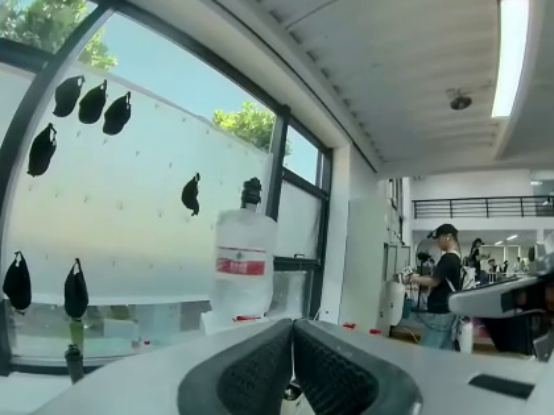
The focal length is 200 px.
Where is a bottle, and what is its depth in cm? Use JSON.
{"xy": [240, 297], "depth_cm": 73.1}
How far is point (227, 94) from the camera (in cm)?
139.6
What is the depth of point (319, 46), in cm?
136.8
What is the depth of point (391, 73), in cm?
149.1
